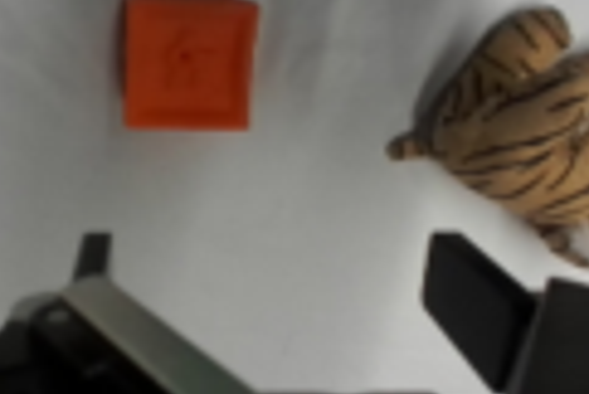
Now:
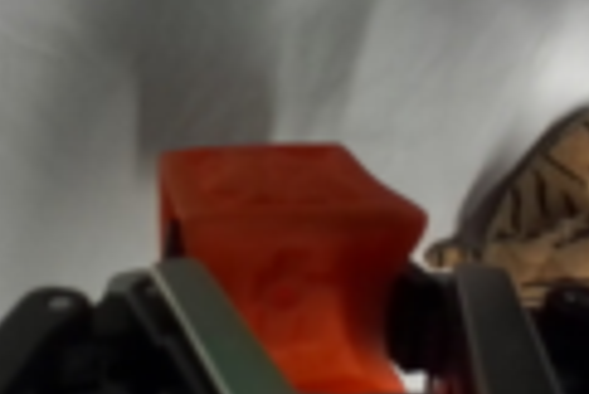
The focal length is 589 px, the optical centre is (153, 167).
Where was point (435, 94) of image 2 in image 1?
[387, 5]
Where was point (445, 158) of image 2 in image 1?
[399, 61]
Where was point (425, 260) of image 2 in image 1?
[386, 151]
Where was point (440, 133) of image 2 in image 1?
[393, 39]
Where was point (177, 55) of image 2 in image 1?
out of view
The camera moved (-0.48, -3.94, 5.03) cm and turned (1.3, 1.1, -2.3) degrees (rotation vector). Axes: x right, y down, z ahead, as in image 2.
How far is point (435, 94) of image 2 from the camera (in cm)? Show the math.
In image 1: (387, 5)
Lens distortion: small
With the camera's turn undone = (387, 5) rotated by (-1.3, -1.1, 2.3) degrees = (379, 30)
Shift in y = 30 - 94 = -64 px
Pixels from centre = 30 - 167 = -137 px
Depth = (focal length × move down - pixels from centre × move ahead) / shift = (589 × (-3.94) - (-137) × 5.03) / (-64) = (-2320.66 - (-689.11)) / (-64) = -1631.55 / (-64) = 25.5 cm
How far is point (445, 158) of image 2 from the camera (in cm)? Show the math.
In image 1: (399, 61)
Lens distortion: small
With the camera's turn undone = (399, 61) rotated by (-1.3, -1.1, 2.3) degrees = (389, 85)
Shift in y = 85 - 158 = -73 px
Pixels from centre = 85 - 167 = -82 px
Depth = (focal length × move down - pixels from centre × move ahead) / shift = (589 × (-3.94) - (-82) × 5.03) / (-73) = (-2320.66 - (-412.46)) / (-73) = -1908.2 / (-73) = 26.1 cm
